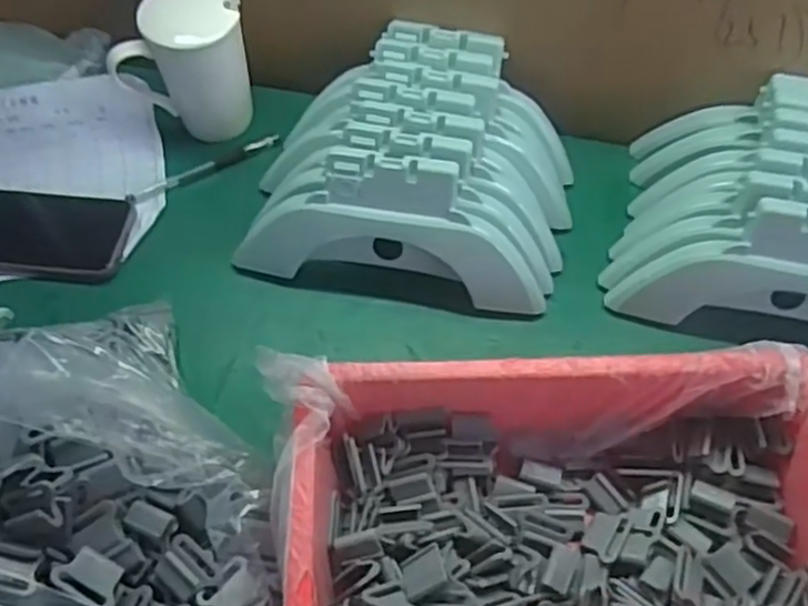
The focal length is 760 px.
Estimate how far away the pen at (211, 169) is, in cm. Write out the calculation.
Edges: (129, 201), (280, 137)
True size across the line of sight ≈ 14.8 cm
Size in the image = sqrt((280 - 129)^2 + (201 - 137)^2) = 164 px
Depth = focal length * true size / size in the image = 760 * 14.8 / 164 = 68.6 cm
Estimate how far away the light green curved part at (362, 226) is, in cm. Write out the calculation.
Edges: (237, 248), (544, 295)
True size across the line of sight ≈ 24.3 cm
Size in the image = sqrt((544 - 237)^2 + (295 - 248)^2) = 311 px
Depth = focal length * true size / size in the image = 760 * 24.3 / 311 = 59.4 cm
